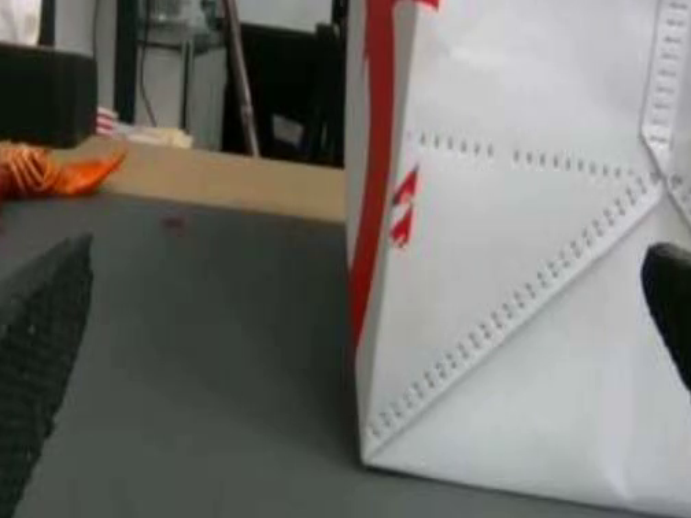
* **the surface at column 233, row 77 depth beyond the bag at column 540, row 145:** 2401 mm.
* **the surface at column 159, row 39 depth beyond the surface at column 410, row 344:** 1543 mm.
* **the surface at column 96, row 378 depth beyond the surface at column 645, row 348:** 40 mm.
